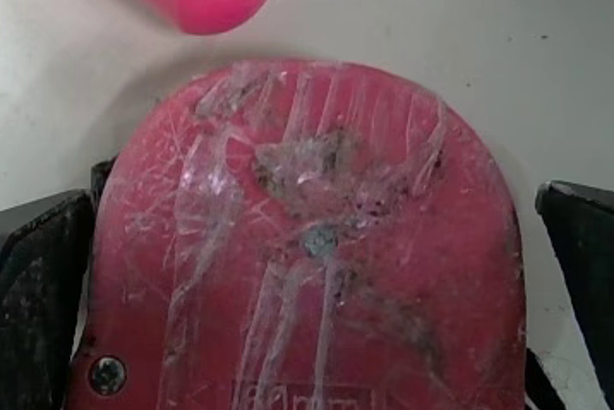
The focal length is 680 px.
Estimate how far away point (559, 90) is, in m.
0.110
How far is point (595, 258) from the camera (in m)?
0.087
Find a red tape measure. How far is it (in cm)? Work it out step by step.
Pixel: (299, 280)
Edges: (92, 262), (523, 288)
Apparent size = sqrt((523 - 92)**2 + (288 - 262)**2) = 432 px
Physical size ~ 5.4 cm
Distance from the camera = focal length * physical size / apparent size = 680 * 5.4 / 432 = 8.5 cm
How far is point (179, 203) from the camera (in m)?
0.086
